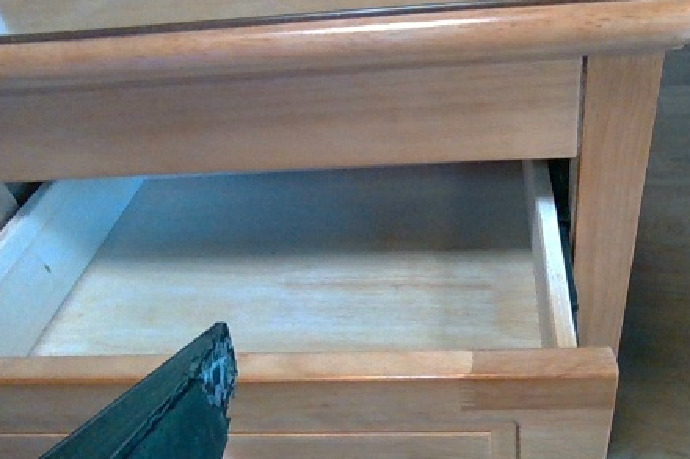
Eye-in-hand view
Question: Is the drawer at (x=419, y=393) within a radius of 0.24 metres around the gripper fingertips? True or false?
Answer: True

